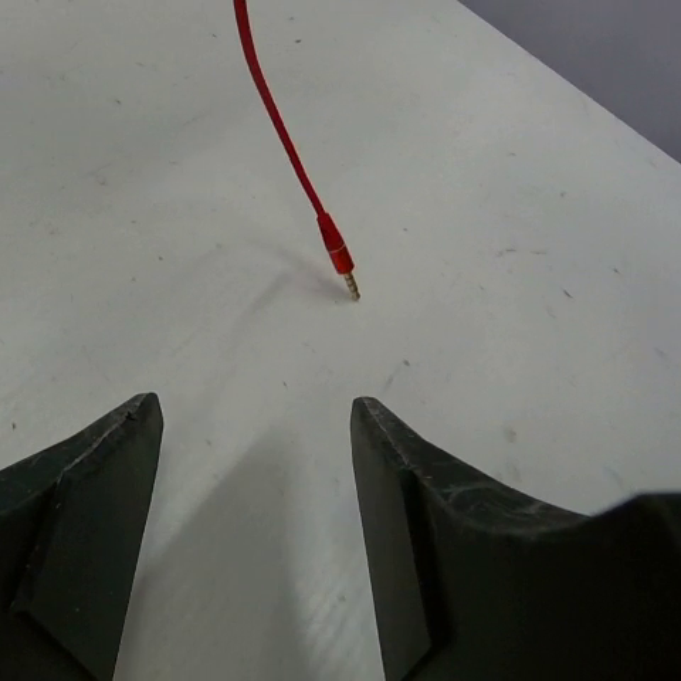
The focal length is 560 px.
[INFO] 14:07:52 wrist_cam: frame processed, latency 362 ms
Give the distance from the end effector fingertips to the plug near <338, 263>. About 8.7cm straight-line.
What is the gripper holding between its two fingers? Nothing, it is empty
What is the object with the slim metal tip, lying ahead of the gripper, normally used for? It is normally used to carry audio signals between devices.
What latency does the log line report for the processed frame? 362 ms
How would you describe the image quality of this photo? Slightly soft and grainy
